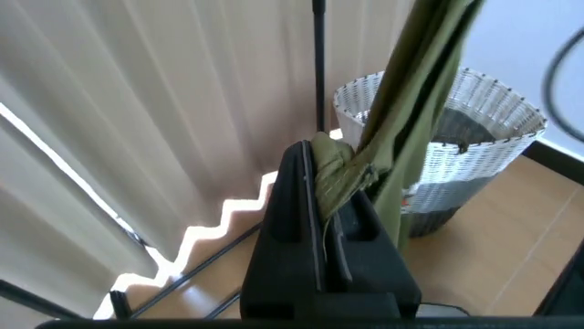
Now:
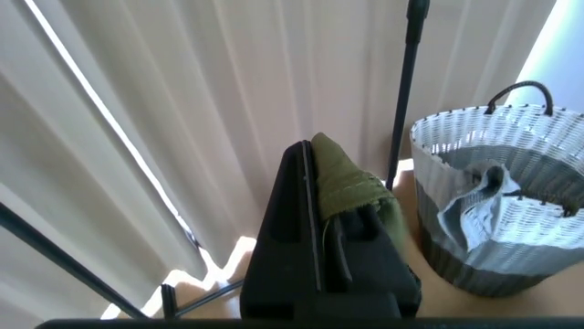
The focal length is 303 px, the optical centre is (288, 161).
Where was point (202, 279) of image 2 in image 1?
[153, 276]
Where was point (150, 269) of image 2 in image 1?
[94, 277]
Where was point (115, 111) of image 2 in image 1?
[18, 110]
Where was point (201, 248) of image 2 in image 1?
[147, 246]
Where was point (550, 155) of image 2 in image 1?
[449, 106]
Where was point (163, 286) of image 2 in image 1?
[112, 293]
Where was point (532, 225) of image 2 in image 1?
[439, 165]
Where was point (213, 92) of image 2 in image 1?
[131, 80]
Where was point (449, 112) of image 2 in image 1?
[365, 78]
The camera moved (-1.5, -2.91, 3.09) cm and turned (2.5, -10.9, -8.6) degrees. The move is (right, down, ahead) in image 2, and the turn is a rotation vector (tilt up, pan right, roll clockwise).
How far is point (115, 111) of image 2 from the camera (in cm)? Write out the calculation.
Match in image 1: (18, 110)
Lens distortion: small
Corrected for the turn = (18, 110) rotated by (-2.5, 10.9, 8.6) degrees = (117, 99)
Parallax in y = 99 − 111 = -12 px
Pixels from centre = 99 − 161 = -62 px
Depth = (focal length × move down − pixels from centre × move ahead) / parallax = (303 × (-2.91) − (-62) × 3.09) / (-12) = (-881.73 − (-191.58)) / (-12) = -690.15 / (-12) = 57.5 cm
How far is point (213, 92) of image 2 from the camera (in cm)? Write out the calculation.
Match in image 1: (131, 80)
Lens distortion: small
Corrected for the turn = (131, 80) rotated by (-2.5, 10.9, 8.6) degrees = (211, 83)
Parallax in y = 83 − 92 = -9 px, too small to triangulate
Depth ≈ 65.8 cm
